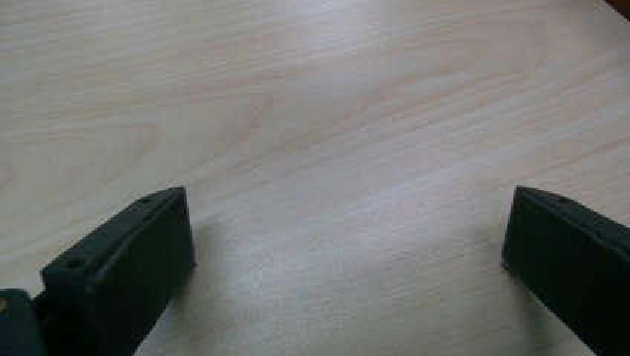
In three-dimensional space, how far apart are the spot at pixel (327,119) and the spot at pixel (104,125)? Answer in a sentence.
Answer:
The distance from the spot at pixel (327,119) to the spot at pixel (104,125) is 86 millimeters.
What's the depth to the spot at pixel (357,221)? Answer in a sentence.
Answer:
The photo places the spot at pixel (357,221) at a depth of 107 millimeters.
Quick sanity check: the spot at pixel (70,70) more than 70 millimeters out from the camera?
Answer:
Yep.
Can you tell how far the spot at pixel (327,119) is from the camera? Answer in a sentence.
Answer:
The camera is separated from the spot at pixel (327,119) by 125 millimeters.
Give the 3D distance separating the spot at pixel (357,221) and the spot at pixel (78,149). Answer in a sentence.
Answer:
Measured point to point, the spot at pixel (357,221) and the spot at pixel (78,149) are 105 millimeters apart.
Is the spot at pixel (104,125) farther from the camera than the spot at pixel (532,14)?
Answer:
Nope.
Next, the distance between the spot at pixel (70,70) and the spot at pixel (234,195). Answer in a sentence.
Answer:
The estimated distance from the spot at pixel (234,195) to the spot at pixel (70,70) is 95 millimeters.
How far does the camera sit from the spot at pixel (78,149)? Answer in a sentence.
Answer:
Relative to the camera, the spot at pixel (78,149) sits at a depth of 118 millimeters.
